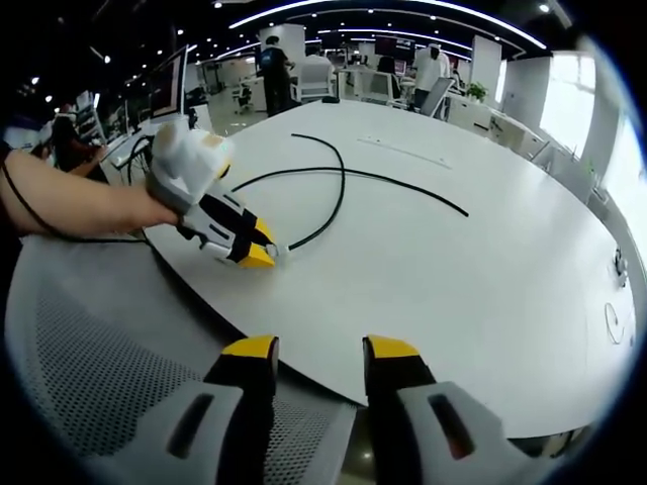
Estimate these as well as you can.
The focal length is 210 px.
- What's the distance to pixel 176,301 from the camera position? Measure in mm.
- Maybe 252 mm.
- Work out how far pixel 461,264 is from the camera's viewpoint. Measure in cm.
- It's roughly 27.8 cm from the lens.
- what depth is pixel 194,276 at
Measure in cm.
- About 27.7 cm from the camera.
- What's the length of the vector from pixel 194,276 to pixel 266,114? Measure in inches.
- 160.4 in
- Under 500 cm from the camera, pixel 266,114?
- yes
